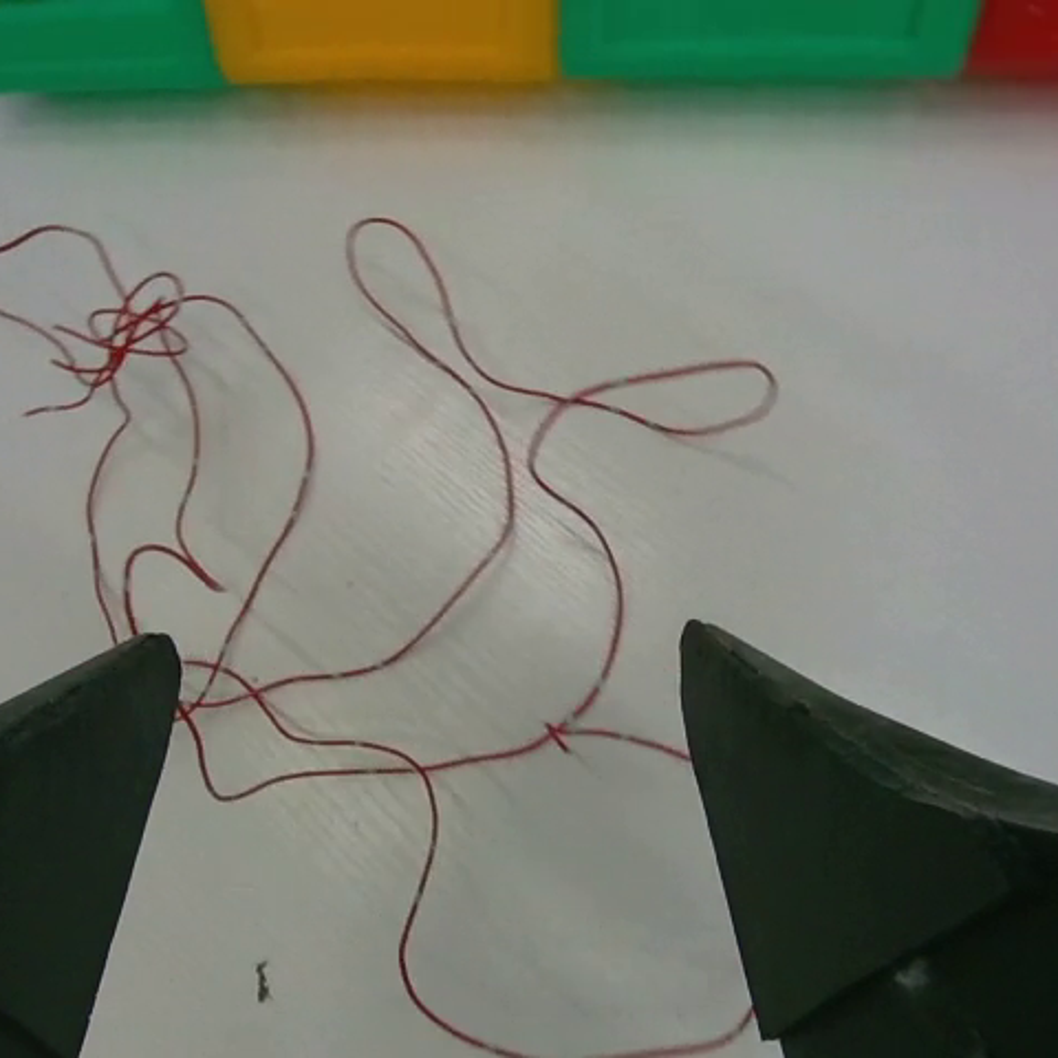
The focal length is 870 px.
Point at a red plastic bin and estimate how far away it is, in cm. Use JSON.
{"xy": [1028, 38], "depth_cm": 24.5}
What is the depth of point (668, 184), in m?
0.293
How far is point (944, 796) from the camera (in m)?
0.075
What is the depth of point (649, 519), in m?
0.271
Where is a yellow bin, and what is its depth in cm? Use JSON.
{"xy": [287, 42], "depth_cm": 29.6}
